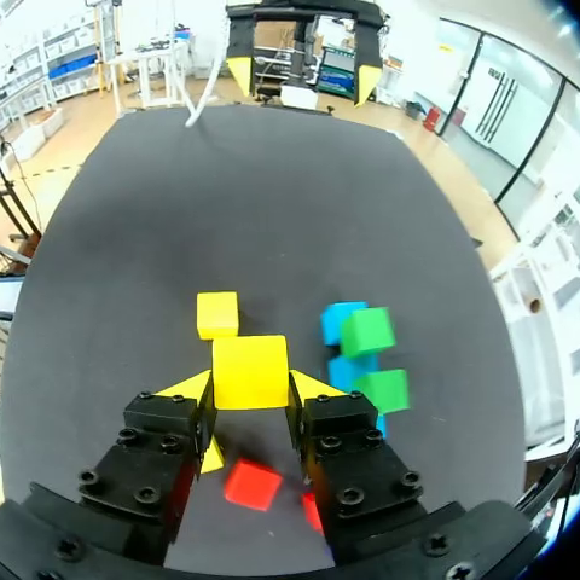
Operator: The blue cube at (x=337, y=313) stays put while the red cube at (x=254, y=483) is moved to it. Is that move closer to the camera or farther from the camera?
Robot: farther
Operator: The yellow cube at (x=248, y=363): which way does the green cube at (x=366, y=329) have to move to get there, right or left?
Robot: left
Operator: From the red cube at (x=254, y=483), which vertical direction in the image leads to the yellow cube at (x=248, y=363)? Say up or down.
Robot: up
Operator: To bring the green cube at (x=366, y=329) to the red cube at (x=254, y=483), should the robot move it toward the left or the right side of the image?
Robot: left
